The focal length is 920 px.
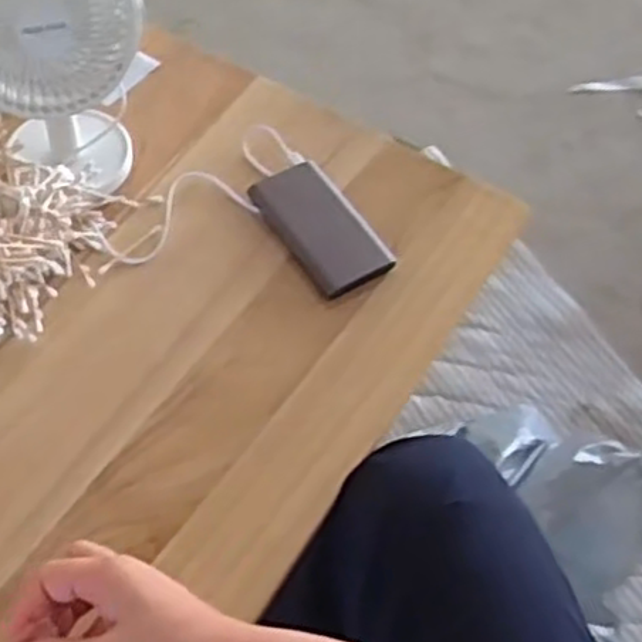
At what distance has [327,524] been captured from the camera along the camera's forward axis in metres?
0.65

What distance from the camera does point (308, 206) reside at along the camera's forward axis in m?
0.80

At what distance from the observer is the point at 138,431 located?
0.67 metres

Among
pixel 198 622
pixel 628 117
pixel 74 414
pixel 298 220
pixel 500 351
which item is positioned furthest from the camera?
pixel 628 117

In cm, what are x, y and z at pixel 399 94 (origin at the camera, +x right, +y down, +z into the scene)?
(13.0, -38.7, 155.9)

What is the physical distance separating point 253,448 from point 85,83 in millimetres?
314

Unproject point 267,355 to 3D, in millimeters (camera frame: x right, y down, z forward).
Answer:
(-43, 26, 717)

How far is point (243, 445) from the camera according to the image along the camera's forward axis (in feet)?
2.22

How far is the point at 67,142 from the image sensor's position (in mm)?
785

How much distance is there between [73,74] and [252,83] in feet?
0.73

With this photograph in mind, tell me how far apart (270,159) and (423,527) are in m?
0.38

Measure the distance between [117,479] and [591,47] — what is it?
144.5 centimetres

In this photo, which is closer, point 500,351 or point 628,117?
point 500,351

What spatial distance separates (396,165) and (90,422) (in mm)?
372

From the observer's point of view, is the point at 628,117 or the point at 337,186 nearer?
the point at 337,186

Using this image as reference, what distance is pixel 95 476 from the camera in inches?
25.73

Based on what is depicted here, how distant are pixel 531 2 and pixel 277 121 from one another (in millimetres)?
1154

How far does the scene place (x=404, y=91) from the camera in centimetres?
155.8

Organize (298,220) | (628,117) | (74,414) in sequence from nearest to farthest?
(74,414) → (298,220) → (628,117)

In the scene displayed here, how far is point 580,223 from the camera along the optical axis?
1.46 metres

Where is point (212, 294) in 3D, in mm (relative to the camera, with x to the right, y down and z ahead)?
(-91, -23, 751)

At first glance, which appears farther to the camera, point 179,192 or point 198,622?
point 179,192

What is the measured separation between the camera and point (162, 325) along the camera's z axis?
0.73 m
